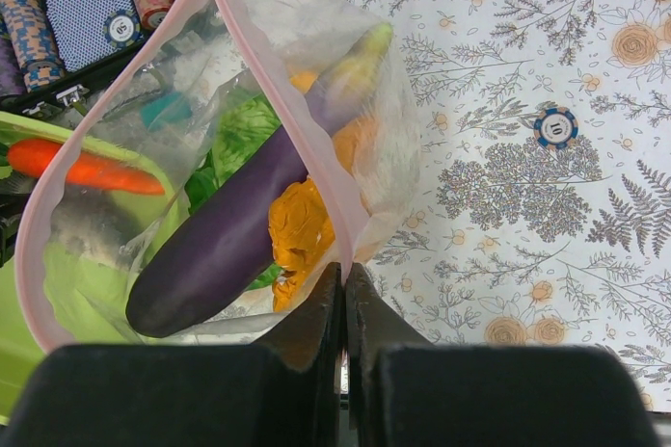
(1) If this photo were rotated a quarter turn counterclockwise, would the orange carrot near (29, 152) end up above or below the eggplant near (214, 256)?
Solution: below
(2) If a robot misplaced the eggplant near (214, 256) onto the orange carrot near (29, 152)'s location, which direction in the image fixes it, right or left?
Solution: right
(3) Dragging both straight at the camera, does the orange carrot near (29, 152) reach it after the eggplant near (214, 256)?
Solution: yes
